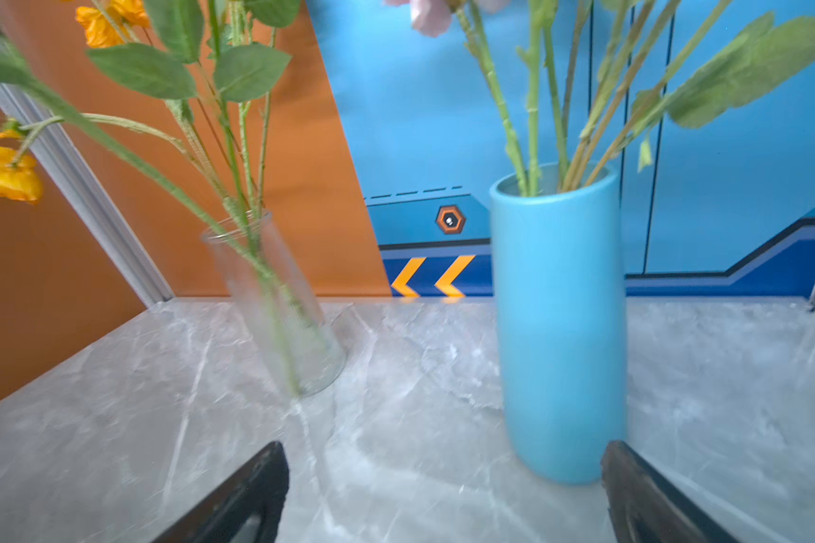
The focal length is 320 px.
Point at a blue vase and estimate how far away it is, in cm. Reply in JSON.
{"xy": [557, 253], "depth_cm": 17.5}
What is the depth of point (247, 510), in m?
0.077
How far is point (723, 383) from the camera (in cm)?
29.7
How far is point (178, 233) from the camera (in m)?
0.661
